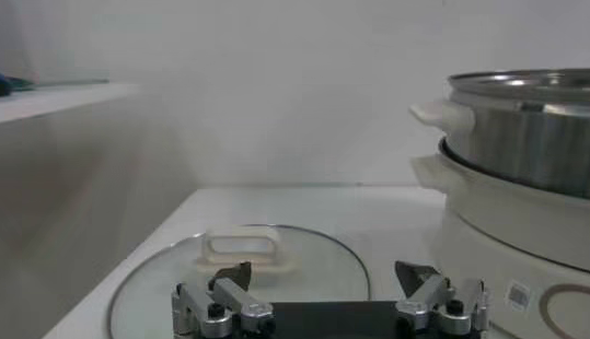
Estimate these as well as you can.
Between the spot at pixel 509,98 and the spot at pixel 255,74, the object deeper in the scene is the spot at pixel 255,74.
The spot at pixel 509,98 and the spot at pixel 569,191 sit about 7.8 cm from each other.
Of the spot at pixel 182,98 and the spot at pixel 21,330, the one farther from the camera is the spot at pixel 21,330.
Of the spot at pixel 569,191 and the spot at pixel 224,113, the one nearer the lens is the spot at pixel 569,191.
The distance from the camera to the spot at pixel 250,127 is 68.2 cm.
